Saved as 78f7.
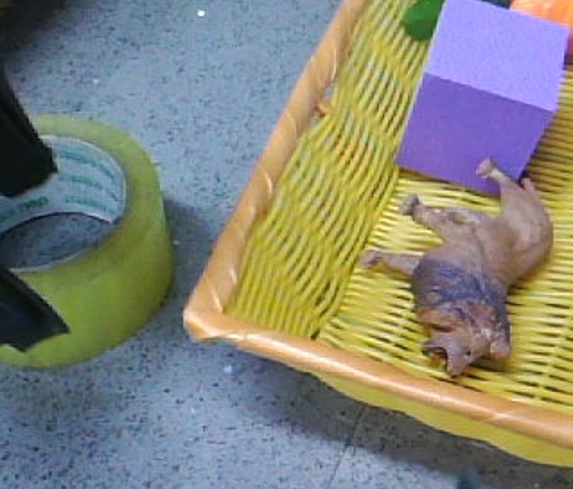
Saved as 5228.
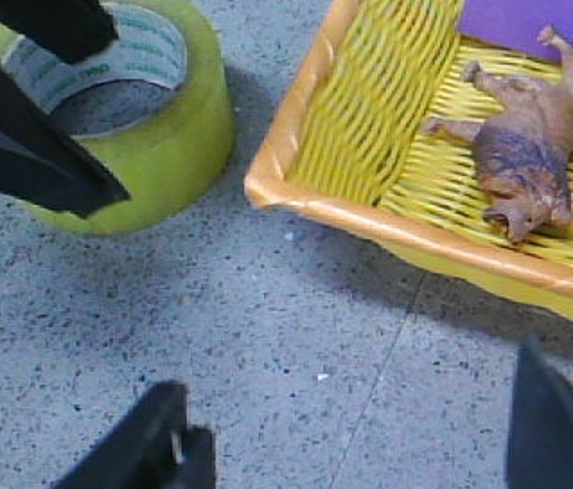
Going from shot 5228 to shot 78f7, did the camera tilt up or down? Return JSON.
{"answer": "up"}
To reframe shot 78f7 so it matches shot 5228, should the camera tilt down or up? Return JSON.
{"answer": "down"}
